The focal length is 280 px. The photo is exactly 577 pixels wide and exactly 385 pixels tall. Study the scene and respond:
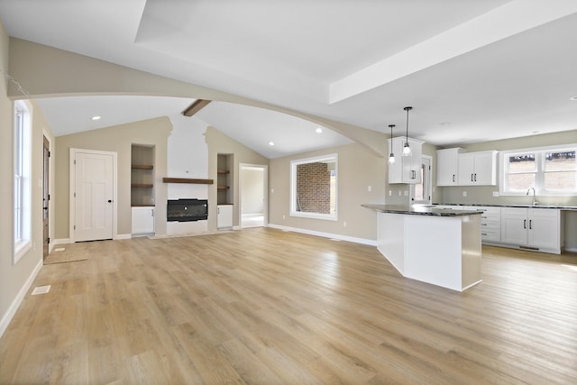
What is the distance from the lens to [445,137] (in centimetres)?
632

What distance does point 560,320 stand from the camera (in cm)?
254

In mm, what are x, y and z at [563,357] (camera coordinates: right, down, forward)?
(1918, 1149, 1957)

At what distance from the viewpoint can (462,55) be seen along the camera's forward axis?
2559 millimetres

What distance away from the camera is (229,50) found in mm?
2930

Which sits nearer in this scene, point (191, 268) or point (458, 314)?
point (458, 314)

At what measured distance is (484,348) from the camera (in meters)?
2.06

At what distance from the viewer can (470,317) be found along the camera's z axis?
8.50 feet

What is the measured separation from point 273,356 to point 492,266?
13.6 feet

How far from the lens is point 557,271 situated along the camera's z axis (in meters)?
4.11

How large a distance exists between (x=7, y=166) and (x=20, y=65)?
2.86ft

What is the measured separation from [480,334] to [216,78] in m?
3.50

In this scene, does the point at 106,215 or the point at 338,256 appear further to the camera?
the point at 106,215

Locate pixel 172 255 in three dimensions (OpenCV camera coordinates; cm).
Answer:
(-210, 114, 509)

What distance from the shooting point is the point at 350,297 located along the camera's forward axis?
3.04 meters

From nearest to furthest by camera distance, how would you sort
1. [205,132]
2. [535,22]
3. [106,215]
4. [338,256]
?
[535,22] → [338,256] → [106,215] → [205,132]

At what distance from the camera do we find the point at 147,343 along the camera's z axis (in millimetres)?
2125

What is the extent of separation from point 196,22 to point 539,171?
7227 mm

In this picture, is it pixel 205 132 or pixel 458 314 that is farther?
pixel 205 132

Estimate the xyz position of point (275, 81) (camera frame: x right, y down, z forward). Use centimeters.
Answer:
(-16, -132, 336)

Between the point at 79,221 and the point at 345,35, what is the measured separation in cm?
670

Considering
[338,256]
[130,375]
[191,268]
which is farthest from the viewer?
[338,256]

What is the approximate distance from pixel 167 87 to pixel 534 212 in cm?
686
